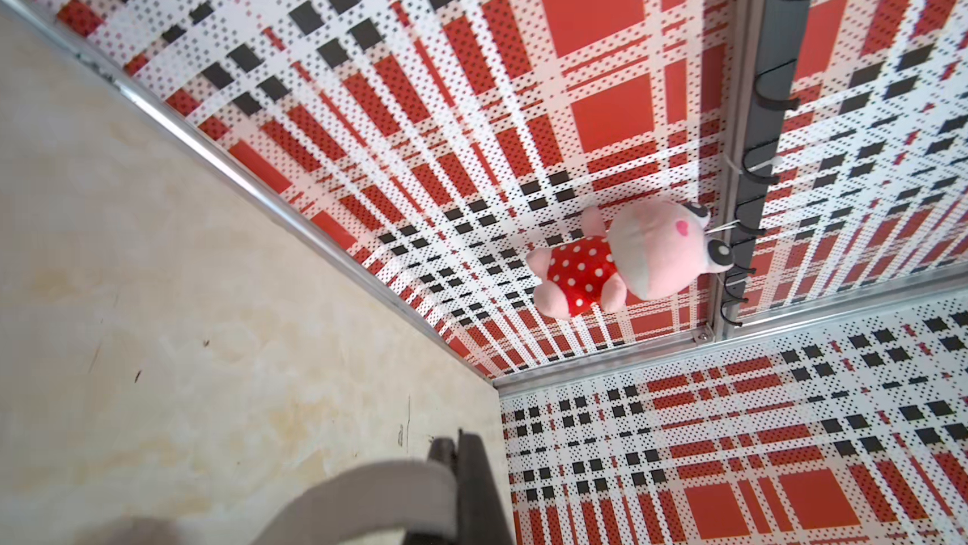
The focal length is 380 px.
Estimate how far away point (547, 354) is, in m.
0.804
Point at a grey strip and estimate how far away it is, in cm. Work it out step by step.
Location: (400, 493)
Edge pixels: (254, 539), (456, 490)
Size in the image = √((456 - 254)² + (539 - 490)²) = 208 px
True size ≈ 4.2 cm
Depth = focal length × true size / size in the image = 380 × 4.2 / 208 = 7.7 cm
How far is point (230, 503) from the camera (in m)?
0.263
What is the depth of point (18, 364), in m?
0.192
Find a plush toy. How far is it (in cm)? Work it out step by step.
Location: (653, 252)
Edge pixels: (615, 216), (639, 298)
Size in the image = √((639 - 615)² + (298 - 216)²) = 85 px
True size ≈ 8.8 cm
Depth = focal length × true size / size in the image = 380 × 8.8 / 85 = 39.3 cm
